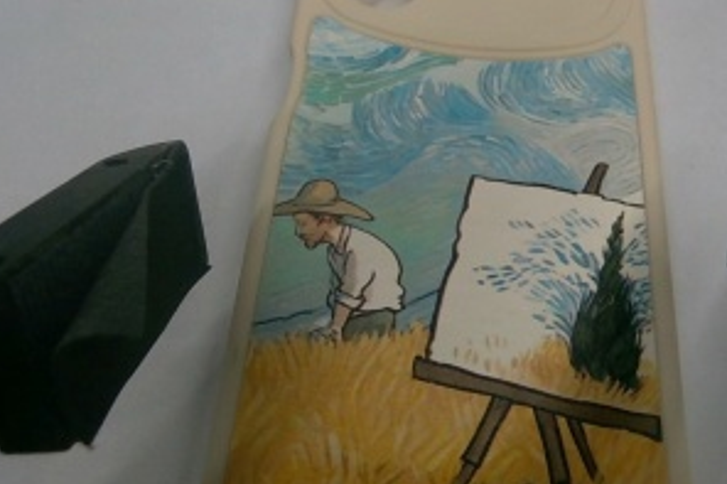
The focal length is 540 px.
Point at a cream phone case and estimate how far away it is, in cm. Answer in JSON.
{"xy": [455, 345], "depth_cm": 9.5}
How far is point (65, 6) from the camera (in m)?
0.13
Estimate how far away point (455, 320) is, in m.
0.10
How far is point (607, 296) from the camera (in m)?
0.10
